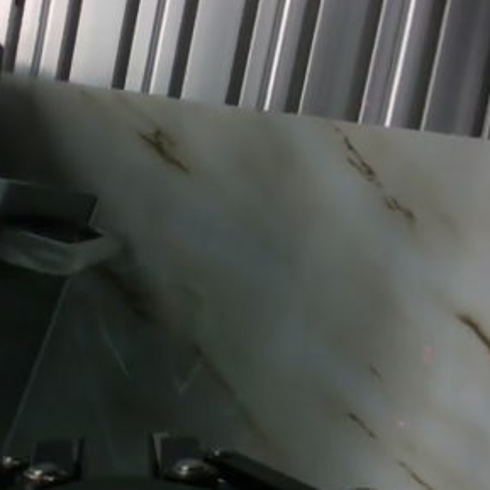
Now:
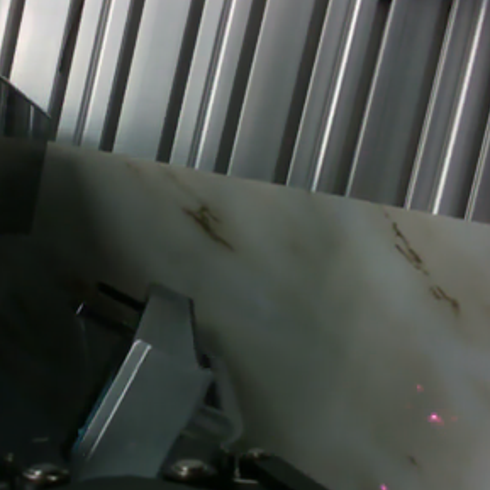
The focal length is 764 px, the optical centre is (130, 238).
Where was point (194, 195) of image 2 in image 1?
[148, 119]
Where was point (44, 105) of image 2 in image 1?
[1, 40]
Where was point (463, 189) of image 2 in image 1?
[415, 99]
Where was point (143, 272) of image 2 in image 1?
[102, 197]
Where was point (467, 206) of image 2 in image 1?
[419, 116]
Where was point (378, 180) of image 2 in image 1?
[330, 95]
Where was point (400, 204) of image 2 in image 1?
[352, 119]
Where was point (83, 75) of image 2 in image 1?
[38, 7]
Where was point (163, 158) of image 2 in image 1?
[118, 86]
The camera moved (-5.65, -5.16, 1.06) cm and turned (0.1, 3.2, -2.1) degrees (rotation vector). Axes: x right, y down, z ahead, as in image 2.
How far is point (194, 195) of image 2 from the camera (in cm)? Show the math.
Match in image 1: (148, 119)
Lens distortion: small
Corrected for the turn = (148, 119) rotated by (-0.1, -3.2, 2.1) degrees = (110, 120)
Shift in x = 110 − 194 = -84 px
Pixels from centre = 110 − 130 = -20 px
Depth = (focal length × move right − pixels from centre × move ahead) / shift = (764 × (-5.65) − (-20) × 1.06) / (-84) = (-4316.6 − (-21.2)) / (-84) = -4295.4 / (-84) = 51.1 cm
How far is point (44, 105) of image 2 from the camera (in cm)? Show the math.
Match in image 1: (1, 40)
Lens distortion: small
Corrected for the turn = (1, 40) rotated by (-0.1, -3.2, 2.1) degrees = (-36, 34)
Shift in x = -36 − 44 = -80 px
Pixels from centre = -36 − 130 = -166 px
Depth = (focal length × move right − pixels from centre × move ahead) / shift = (764 × (-5.65) − (-166) × 1.06) / (-80) = (-4316.6 − (-175.96)) / (-80) = -4140.64 / (-80) = 51.8 cm
